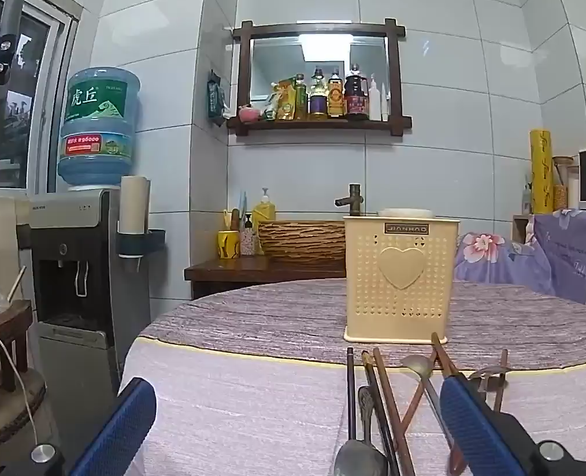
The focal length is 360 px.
Question: how far is it the spot at (61, 128) to the spot at (43, 374)
Report lengths in mm.
Answer: 825 millimetres

Question: Tell me which of the spot at (43, 374) and the spot at (227, 196) sits nearer to the lens.
Answer: the spot at (43, 374)

Question: How far does the camera sit from the spot at (170, 84)? Report lengths in mm.
Answer: 1126 millimetres

Question: Tell me how far into the scene the spot at (429, 261) sits, measured from the camera. Report lengths in mm.
Answer: 397 millimetres

